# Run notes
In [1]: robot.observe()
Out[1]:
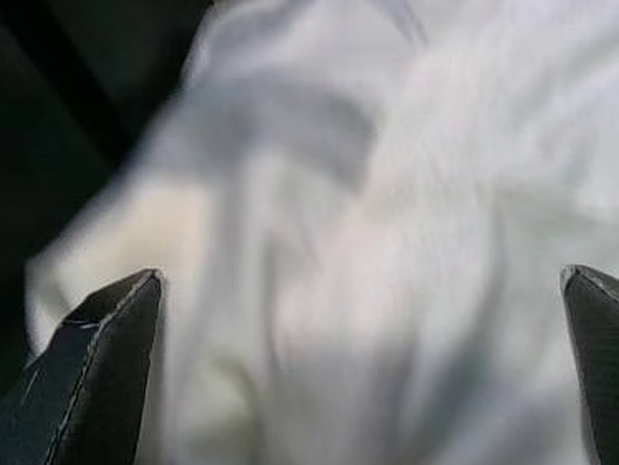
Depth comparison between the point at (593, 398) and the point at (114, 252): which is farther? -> The point at (114, 252)
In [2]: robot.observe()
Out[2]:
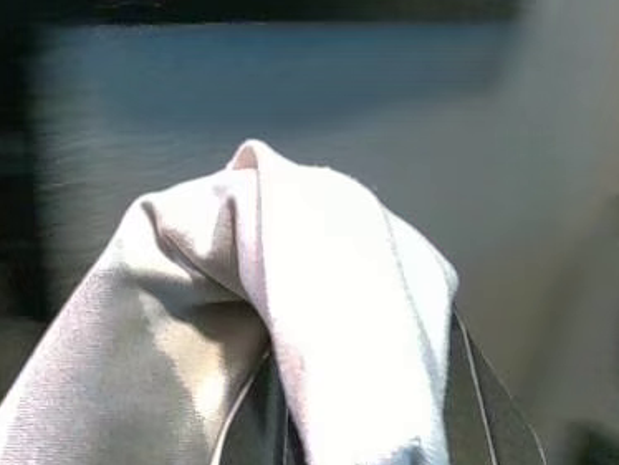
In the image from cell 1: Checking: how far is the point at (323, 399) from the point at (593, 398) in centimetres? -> Approximately 4.1 cm
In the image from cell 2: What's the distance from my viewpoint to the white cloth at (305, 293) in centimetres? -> Approximately 7.8 cm
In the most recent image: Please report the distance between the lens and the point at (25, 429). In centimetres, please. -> Approximately 9.8 cm
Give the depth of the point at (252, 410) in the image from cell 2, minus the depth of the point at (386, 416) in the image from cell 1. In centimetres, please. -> -3.1 cm
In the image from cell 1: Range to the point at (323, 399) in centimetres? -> Approximately 10.8 cm
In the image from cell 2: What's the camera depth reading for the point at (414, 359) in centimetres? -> Approximately 7.4 cm
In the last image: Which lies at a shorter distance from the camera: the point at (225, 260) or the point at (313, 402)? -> The point at (313, 402)
